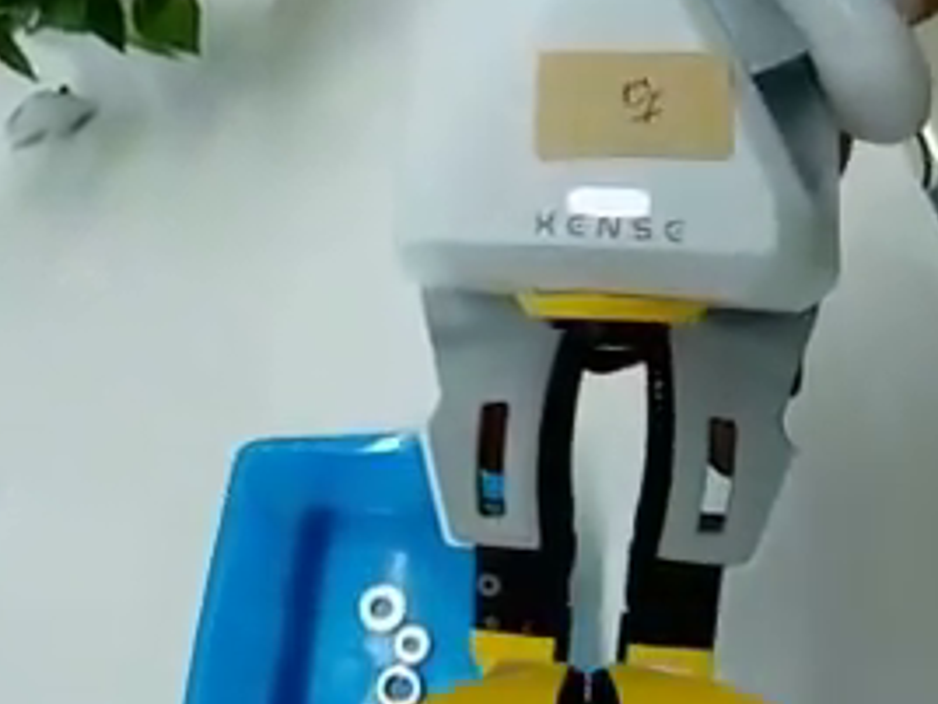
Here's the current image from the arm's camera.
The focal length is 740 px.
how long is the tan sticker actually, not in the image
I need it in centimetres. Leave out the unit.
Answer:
2.5
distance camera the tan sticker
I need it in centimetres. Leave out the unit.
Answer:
9.0
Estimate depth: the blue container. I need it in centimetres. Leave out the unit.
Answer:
30.8
